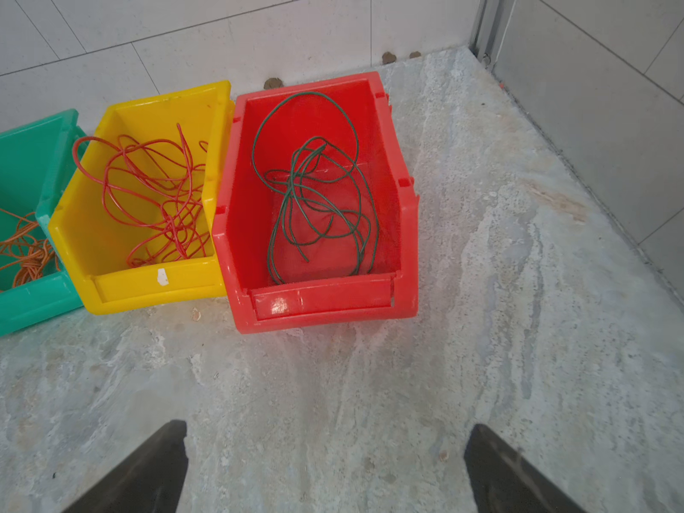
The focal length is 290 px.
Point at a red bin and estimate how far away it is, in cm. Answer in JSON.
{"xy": [324, 302], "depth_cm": 19.1}
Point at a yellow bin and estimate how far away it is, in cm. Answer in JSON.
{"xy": [155, 288], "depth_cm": 21.8}
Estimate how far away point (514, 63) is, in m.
0.369
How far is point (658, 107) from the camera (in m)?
0.229
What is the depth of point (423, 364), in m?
0.201
